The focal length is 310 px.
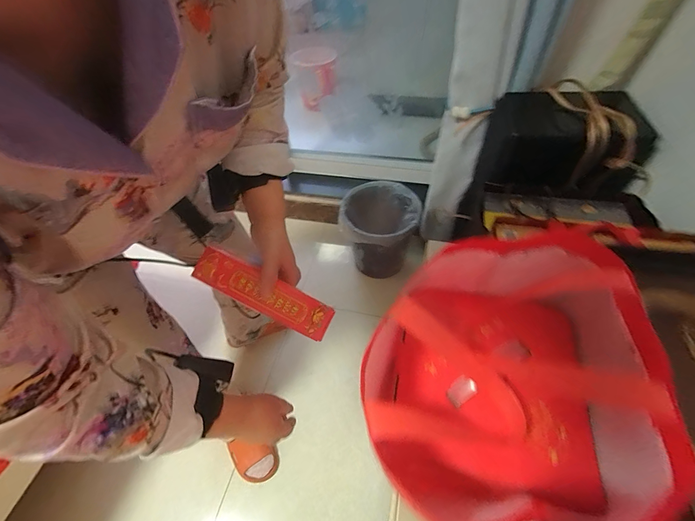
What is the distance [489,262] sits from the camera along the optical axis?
35.9 centimetres

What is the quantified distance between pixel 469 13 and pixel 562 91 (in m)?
0.262

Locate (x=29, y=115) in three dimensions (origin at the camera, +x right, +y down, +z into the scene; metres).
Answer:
(-0.164, -0.074, 0.158)

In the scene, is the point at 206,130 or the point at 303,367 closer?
the point at 206,130

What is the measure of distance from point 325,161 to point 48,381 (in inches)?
47.46

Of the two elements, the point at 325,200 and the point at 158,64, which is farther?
the point at 325,200

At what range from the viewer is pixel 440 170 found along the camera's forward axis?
980 millimetres

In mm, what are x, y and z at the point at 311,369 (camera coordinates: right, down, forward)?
(-112, 341, 966)

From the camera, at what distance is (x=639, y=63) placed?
73.9 cm

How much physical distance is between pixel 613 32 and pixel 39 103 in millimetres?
945

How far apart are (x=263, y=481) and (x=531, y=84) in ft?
3.790

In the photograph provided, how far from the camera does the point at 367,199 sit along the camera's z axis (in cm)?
111.5

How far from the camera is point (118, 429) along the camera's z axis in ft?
0.886

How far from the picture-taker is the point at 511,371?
0.325m

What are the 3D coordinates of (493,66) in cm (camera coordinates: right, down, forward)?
(32.4, -43.1, 68.6)

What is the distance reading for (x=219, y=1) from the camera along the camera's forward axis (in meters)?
0.237

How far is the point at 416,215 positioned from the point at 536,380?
710 mm

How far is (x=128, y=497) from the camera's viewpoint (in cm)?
80.6

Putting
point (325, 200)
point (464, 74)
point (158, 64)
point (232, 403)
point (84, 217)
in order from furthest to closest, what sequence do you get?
point (325, 200) → point (464, 74) → point (232, 403) → point (84, 217) → point (158, 64)

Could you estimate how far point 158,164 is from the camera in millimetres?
255

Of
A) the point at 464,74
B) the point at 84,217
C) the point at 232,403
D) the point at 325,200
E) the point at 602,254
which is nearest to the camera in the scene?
the point at 84,217

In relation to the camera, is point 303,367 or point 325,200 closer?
point 303,367

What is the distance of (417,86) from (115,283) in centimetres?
138.3
